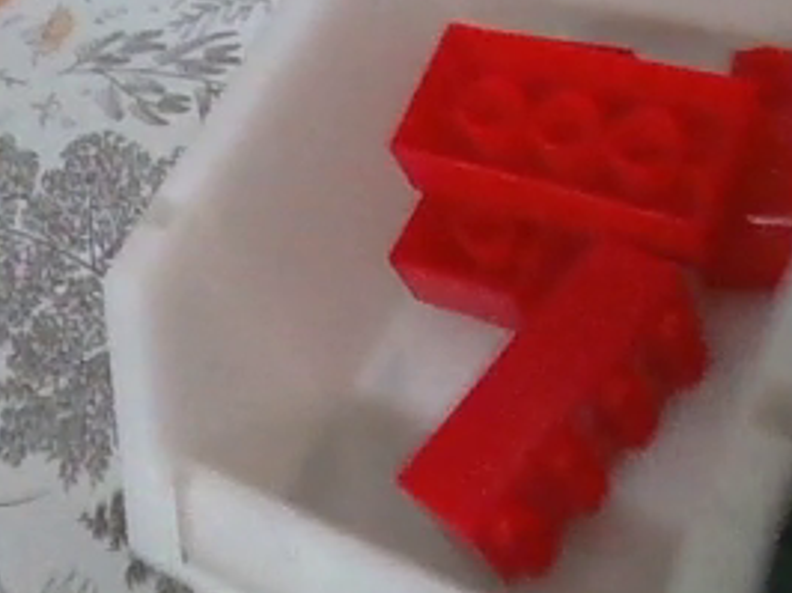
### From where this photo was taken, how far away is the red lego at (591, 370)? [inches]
8.4 inches

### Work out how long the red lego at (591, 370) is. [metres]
0.064 metres

